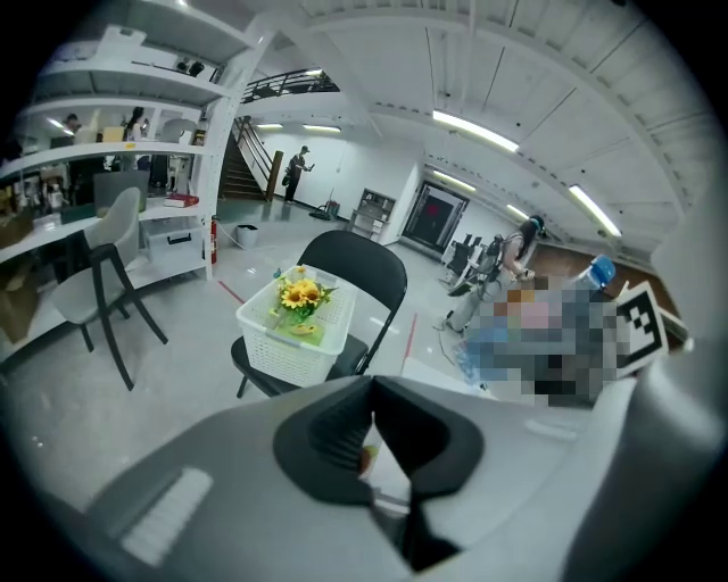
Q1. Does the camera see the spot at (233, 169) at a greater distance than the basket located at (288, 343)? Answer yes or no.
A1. yes

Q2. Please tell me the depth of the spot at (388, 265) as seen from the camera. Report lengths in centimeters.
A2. 62.2

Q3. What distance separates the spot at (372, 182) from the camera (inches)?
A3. 151.6

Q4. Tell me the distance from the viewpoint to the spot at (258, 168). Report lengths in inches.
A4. 135.4

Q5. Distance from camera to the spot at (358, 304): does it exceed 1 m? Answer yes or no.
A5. yes

